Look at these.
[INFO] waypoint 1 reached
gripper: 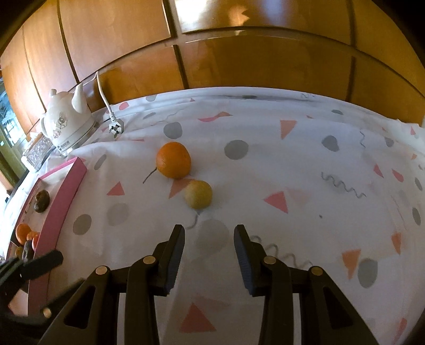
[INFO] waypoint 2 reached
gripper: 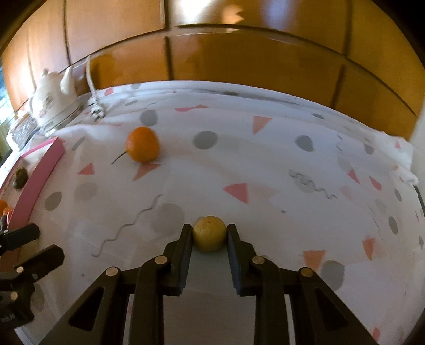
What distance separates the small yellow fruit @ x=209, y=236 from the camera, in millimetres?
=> About 106 mm
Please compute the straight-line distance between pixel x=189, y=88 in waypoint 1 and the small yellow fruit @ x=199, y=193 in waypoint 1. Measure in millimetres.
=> About 304 mm
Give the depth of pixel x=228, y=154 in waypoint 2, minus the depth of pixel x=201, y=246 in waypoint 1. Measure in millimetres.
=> 57 mm
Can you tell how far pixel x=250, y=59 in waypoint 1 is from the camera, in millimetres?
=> About 251 mm
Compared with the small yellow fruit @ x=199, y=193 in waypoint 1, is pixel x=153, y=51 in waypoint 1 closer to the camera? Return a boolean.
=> False
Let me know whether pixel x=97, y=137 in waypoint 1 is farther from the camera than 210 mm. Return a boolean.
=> True
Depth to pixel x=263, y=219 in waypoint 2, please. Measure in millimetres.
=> About 135 mm
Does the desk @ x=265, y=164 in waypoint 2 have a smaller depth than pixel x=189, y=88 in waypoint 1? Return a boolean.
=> True
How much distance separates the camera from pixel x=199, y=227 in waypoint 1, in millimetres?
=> About 141 mm
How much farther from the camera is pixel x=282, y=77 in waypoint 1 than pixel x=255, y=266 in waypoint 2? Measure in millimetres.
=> 191 mm
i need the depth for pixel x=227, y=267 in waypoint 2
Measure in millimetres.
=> About 109 mm
